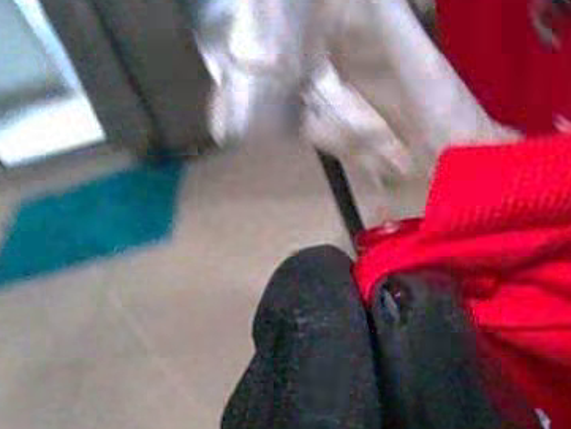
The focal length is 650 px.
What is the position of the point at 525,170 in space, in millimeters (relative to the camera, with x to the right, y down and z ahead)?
(31, -6, 82)

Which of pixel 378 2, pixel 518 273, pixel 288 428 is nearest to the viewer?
pixel 288 428

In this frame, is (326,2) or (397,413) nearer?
(397,413)

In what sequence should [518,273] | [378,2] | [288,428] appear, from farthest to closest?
[378,2] > [518,273] > [288,428]

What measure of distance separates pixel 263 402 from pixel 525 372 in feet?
0.158

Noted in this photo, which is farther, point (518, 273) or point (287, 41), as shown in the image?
point (287, 41)

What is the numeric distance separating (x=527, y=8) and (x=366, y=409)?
52.3cm

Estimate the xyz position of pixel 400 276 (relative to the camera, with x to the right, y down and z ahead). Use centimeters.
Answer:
(1.4, 0.8, 7.9)

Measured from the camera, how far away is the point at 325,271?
80 millimetres

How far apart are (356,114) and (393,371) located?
490 millimetres

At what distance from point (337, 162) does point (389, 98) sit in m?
0.196

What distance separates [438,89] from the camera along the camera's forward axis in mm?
455

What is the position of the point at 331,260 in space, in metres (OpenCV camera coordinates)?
(0.006, 0.006, 0.081)

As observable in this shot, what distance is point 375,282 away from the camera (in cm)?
8.0

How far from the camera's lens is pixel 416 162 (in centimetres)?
53.3

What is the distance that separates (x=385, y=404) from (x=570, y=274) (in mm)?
34

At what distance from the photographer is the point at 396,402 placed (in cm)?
6.6

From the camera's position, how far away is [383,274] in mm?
80

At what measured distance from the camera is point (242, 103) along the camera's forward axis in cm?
55.5

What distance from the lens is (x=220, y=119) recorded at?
1.927ft

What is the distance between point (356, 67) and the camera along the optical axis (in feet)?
1.641

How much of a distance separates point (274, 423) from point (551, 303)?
0.148 ft

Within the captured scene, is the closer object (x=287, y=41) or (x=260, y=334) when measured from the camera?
(x=260, y=334)
